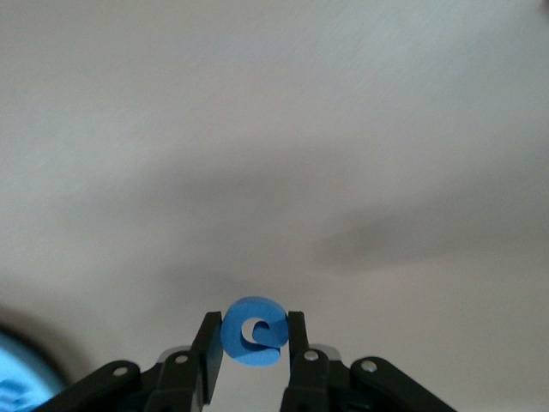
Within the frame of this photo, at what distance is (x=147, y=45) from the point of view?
0.201m

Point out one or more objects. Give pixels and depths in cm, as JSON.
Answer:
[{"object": "blue letter", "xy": [255, 332], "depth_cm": 14.5}]

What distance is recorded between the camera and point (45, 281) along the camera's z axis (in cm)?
25.6

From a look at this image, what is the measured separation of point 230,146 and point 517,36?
0.574 ft

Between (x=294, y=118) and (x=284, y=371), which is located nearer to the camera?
(x=294, y=118)

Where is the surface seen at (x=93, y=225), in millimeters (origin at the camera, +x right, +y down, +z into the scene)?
(-133, 13, 239)

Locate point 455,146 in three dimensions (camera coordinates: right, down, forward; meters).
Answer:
(0.110, -0.037, 0.201)

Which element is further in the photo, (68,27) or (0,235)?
(0,235)

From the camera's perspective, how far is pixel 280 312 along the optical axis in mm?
145

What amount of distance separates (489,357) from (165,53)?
304mm

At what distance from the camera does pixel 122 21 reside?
19.8cm

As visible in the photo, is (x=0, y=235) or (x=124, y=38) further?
(x=0, y=235)

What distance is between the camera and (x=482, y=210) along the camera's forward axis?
21.1 cm

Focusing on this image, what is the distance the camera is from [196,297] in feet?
0.813

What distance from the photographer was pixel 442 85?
0.632ft

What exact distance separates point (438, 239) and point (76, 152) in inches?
9.86

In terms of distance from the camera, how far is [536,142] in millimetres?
197

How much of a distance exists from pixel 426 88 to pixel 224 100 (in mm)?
122
